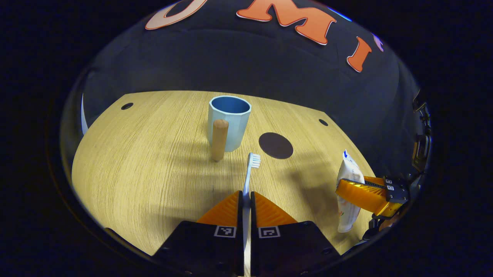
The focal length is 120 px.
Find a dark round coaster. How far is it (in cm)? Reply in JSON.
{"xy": [275, 145], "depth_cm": 31.1}
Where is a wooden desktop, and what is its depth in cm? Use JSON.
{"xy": [146, 161], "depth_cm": 19.5}
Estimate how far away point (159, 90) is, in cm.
40.1
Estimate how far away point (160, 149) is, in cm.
22.9
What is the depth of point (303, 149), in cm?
32.4
